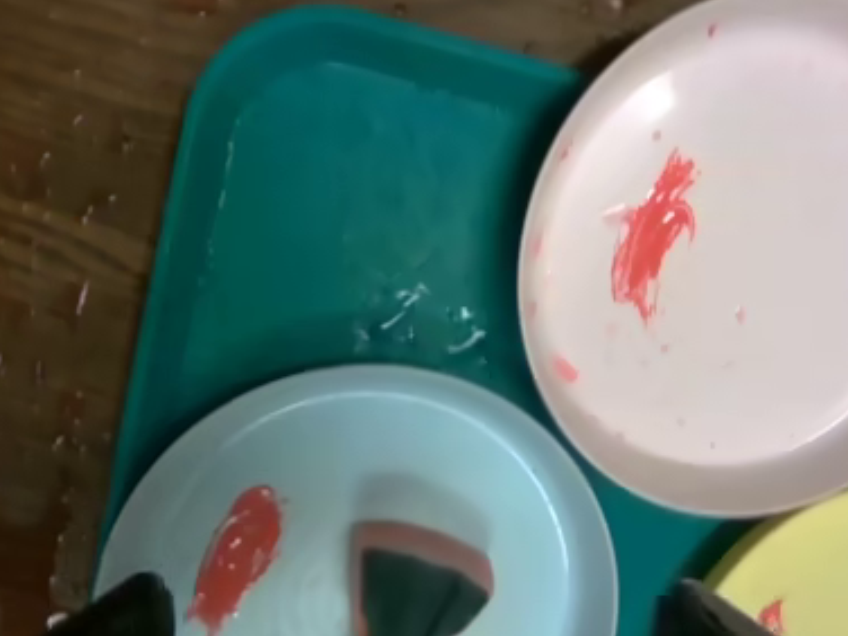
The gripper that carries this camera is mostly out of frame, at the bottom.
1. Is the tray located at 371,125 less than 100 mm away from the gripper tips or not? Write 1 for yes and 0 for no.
0
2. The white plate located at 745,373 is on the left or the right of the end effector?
right
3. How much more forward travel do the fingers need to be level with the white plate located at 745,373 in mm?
184
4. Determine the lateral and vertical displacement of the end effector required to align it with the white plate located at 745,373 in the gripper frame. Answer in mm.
right by 130 and down by 61
